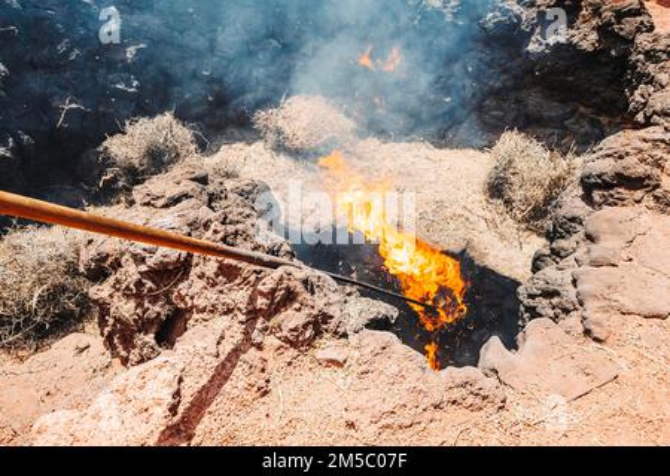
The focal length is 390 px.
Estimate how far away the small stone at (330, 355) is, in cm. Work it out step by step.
Edge pixels: (314, 354), (347, 359)
Actual span ≈ 23.9 cm
Span in pixels = √((347 - 314)² + (359 - 354)²) = 33 px
Depth = focal length · actual span / span in pixels = 390 · 23.9 / 33 = 282.5 cm
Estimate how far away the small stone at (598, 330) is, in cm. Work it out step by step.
Edge pixels: (583, 329), (611, 329)
Actual span ≈ 20.4 cm
Span in pixels = 611 - 583 = 28 px
Depth = focal length · actual span / span in pixels = 390 · 20.4 / 28 = 284.1 cm
